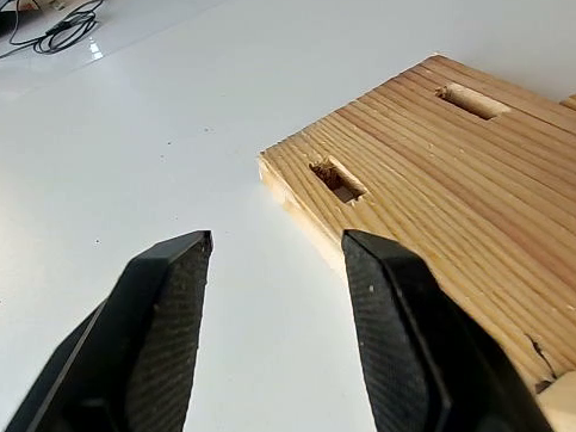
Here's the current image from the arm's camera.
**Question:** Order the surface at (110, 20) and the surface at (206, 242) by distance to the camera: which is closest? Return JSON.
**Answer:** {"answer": "surface at (206, 242)"}

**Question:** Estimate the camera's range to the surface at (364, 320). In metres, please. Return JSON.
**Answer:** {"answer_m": 0.082}

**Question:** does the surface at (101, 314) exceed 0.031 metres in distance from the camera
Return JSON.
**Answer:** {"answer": true}

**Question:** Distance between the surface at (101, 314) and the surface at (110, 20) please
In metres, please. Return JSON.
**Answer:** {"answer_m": 0.630}

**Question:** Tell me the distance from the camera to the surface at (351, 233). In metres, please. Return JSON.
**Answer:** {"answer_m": 0.094}

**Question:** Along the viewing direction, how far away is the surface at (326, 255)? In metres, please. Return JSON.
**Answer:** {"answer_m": 0.189}

